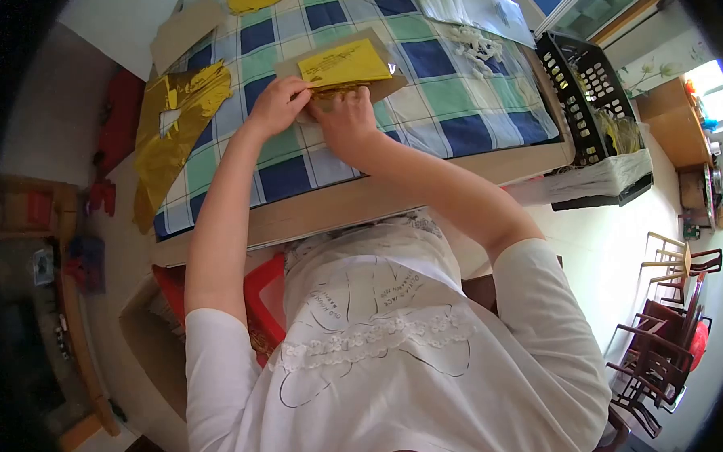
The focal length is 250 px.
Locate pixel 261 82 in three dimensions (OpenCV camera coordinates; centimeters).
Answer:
(-18.0, -25.3, 36.2)

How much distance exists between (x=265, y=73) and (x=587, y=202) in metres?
0.77

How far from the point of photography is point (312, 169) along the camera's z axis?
352 millimetres

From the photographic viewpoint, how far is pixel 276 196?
356mm

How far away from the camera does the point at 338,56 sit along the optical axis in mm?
346

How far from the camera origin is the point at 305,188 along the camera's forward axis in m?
0.36

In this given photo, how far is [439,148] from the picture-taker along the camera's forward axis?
1.150 ft

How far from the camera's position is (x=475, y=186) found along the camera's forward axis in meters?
0.24

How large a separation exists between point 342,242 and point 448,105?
1.015 feet

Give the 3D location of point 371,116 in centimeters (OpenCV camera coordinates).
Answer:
(1.1, -13.9, 29.5)

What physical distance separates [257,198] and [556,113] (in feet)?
1.98

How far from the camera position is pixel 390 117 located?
359 mm

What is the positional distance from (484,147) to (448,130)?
0.07 m

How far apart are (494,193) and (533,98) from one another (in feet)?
1.11

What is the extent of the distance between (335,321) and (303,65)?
40.5 centimetres

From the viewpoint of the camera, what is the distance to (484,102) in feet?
1.16

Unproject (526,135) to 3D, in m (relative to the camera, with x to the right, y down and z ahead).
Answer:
(0.292, -0.164, 0.351)

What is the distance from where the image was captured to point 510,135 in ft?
1.13
